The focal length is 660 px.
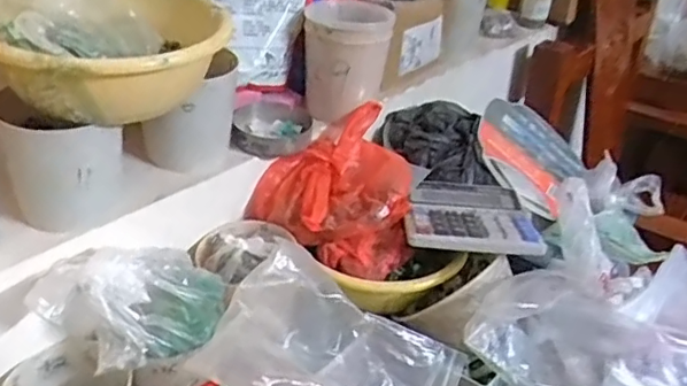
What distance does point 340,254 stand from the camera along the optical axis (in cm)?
78.8

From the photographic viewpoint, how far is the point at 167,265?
26.58 inches

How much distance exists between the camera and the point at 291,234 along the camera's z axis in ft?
2.555

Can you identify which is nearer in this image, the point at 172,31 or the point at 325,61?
the point at 172,31

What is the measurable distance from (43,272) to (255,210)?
281 millimetres

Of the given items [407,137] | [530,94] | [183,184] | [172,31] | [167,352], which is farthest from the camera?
[530,94]

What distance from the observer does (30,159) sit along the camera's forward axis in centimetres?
59.8

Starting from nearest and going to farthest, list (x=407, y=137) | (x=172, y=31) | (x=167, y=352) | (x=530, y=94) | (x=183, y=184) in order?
(x=167, y=352) → (x=172, y=31) → (x=183, y=184) → (x=407, y=137) → (x=530, y=94)

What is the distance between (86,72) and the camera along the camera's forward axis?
1.736ft

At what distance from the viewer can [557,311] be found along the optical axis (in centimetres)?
74.5

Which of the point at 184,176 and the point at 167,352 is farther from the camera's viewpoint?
the point at 184,176

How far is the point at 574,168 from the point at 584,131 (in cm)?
79.5

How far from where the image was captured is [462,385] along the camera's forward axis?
75.0 cm

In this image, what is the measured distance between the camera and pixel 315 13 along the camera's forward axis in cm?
88.4

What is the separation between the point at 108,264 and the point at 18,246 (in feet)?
0.278

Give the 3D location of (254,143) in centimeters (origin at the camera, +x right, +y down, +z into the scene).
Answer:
(-10.6, -5.9, 79.1)

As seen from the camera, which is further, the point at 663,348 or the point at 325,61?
the point at 325,61

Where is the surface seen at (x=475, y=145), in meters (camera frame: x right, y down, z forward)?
(0.182, -0.066, 0.920)

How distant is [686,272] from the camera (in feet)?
2.734

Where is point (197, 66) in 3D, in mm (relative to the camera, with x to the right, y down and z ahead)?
(-132, -115, 600)

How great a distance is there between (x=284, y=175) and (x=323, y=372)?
248 millimetres

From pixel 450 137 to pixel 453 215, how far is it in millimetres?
172

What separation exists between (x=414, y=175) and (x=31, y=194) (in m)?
0.465
